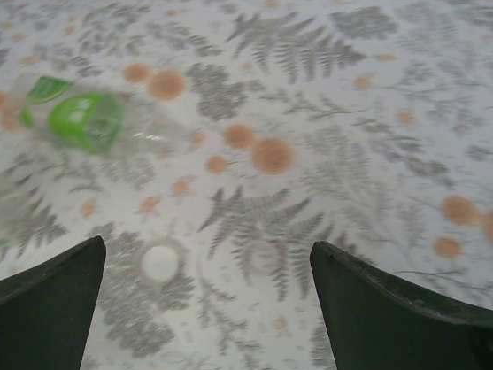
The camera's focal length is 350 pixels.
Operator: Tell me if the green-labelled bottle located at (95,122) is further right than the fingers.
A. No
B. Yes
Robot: A
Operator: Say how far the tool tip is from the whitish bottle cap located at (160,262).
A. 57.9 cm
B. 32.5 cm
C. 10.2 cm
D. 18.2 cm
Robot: D
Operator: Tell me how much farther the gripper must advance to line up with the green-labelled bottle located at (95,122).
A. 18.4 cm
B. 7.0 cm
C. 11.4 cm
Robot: A
